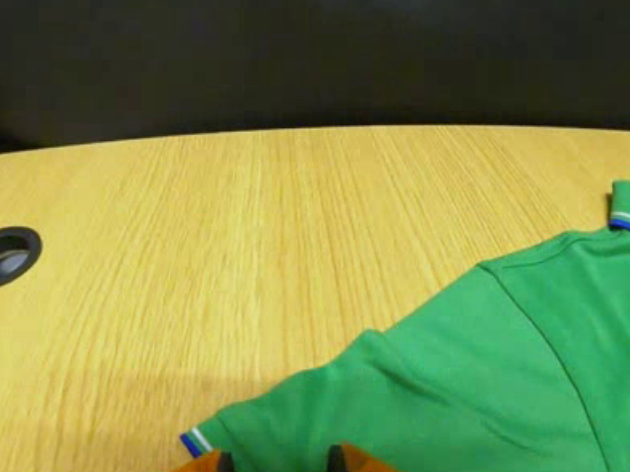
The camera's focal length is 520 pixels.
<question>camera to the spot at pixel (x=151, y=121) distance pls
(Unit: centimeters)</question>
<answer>roughly 35.2 centimeters</answer>
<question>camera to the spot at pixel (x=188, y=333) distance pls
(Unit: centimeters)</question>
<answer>roughly 18.7 centimeters</answer>
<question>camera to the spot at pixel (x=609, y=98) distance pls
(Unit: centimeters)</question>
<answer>roughly 35.8 centimeters</answer>
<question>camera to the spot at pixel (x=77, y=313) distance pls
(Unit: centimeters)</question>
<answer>roughly 19.5 centimeters</answer>
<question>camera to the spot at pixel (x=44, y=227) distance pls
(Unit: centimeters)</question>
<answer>roughly 25.4 centimeters</answer>
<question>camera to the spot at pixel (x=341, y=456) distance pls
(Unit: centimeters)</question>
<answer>roughly 13.2 centimeters</answer>
